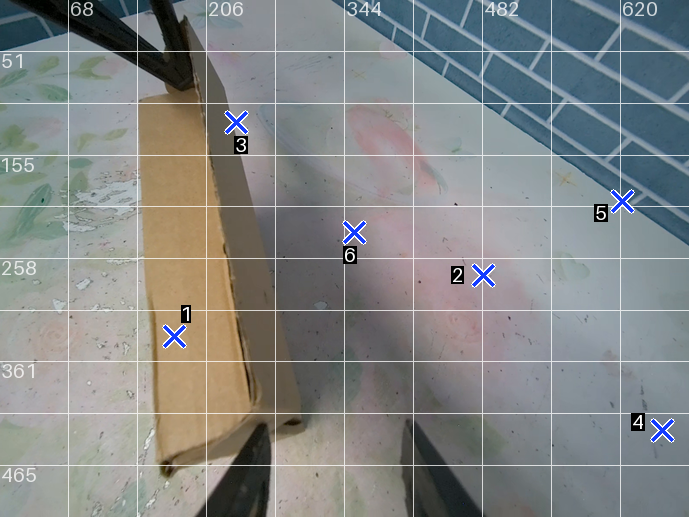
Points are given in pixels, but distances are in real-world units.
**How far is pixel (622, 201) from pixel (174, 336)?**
~21.1 inches

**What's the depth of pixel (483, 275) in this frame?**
~12.8 inches

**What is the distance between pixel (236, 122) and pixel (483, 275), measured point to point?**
~14.1 inches

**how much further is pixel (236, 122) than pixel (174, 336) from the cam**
~11.2 inches

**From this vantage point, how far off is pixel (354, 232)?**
~13.0 inches

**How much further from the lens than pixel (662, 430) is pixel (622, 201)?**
~5.4 inches

